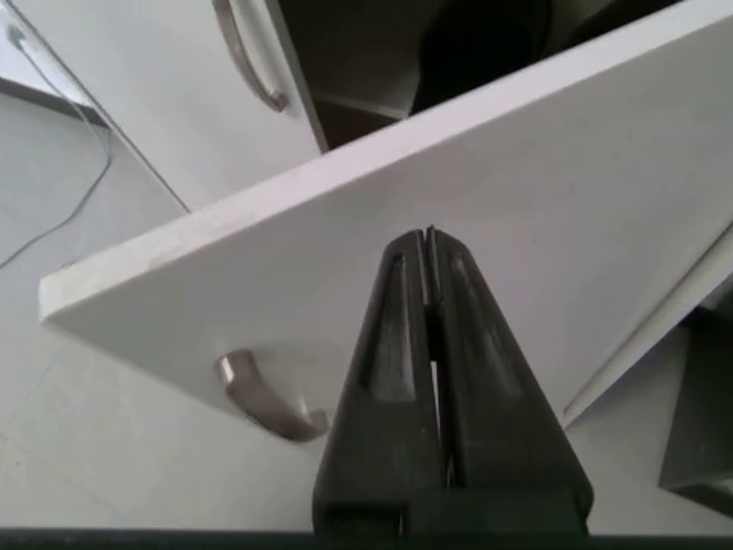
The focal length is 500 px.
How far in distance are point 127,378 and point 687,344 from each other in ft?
3.662

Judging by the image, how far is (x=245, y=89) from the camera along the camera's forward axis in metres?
0.367

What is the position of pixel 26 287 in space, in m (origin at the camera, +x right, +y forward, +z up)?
(-0.821, 1.241, -0.031)

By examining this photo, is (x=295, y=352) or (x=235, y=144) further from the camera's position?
(x=235, y=144)

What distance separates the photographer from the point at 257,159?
0.458 metres

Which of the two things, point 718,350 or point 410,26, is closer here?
point 410,26

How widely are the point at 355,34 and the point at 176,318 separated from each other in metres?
0.410

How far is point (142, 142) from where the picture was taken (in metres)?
0.547

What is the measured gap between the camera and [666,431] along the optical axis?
2.758 ft

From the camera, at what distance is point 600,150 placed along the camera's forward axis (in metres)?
0.151

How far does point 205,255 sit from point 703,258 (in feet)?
0.976

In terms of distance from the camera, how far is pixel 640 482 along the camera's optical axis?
32.52 inches

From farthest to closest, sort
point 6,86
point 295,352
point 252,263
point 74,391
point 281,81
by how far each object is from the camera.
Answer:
1. point 6,86
2. point 74,391
3. point 281,81
4. point 295,352
5. point 252,263

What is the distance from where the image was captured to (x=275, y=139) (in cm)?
41.4

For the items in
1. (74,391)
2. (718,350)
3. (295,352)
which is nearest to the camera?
(295,352)

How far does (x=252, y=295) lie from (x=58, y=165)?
1.521m

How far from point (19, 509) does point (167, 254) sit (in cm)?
121.0

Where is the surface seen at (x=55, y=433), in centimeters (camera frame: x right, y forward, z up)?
(-65.5, 107.9, -33.3)

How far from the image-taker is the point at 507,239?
17.9cm

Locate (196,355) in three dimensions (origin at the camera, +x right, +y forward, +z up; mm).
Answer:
(-55, 163, -26)

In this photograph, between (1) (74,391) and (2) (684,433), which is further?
(1) (74,391)

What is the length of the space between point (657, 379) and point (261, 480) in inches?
29.67

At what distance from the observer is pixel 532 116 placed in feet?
0.424
